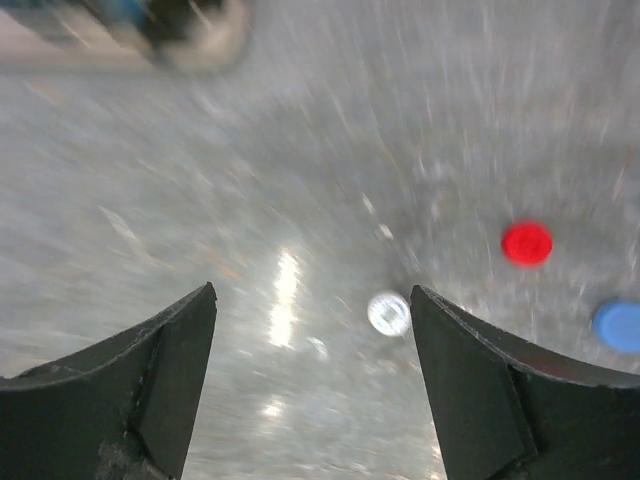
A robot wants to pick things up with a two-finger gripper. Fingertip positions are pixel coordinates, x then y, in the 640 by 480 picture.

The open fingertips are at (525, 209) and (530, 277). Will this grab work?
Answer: Yes

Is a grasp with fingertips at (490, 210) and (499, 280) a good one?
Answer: No

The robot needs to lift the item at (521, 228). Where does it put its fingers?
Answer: [[521, 208], [526, 279]]

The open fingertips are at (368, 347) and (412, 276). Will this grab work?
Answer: Yes

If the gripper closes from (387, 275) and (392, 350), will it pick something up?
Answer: Yes

